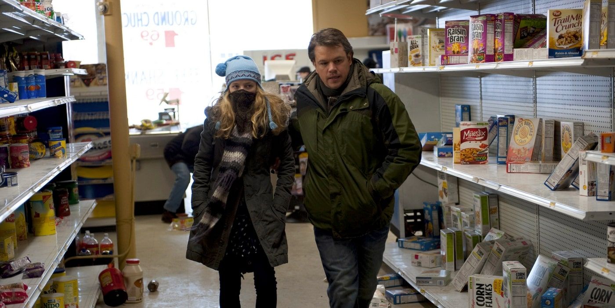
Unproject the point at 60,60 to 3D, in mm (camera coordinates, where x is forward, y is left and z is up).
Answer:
(4574, 1783, 672)

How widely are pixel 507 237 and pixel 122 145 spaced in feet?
9.72

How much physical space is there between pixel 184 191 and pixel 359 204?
486 centimetres

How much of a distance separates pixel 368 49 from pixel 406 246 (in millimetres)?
5803

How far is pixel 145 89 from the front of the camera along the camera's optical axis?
901 centimetres

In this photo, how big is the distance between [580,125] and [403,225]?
218 centimetres

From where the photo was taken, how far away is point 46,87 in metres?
4.97

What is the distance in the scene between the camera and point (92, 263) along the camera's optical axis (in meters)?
5.25

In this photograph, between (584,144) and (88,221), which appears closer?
(584,144)

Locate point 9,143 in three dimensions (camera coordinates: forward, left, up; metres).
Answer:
(3.88, 1.82, 0.07)

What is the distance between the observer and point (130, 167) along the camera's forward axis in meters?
5.00

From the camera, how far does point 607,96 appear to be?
302 centimetres

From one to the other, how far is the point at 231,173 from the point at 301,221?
424 cm

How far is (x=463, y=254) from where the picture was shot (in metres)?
4.32

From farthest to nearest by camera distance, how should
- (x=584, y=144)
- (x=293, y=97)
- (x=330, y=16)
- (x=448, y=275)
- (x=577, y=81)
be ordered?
(x=330, y=16) → (x=293, y=97) → (x=448, y=275) → (x=577, y=81) → (x=584, y=144)

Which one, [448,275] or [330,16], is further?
[330,16]

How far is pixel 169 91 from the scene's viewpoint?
9086mm

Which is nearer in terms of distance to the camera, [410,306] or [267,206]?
[267,206]

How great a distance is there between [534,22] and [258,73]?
142 cm

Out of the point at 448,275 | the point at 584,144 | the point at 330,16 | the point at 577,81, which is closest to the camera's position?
the point at 584,144

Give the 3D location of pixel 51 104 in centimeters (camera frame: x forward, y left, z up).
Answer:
(356, 144, 28)

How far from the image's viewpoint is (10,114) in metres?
2.67

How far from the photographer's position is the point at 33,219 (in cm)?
390
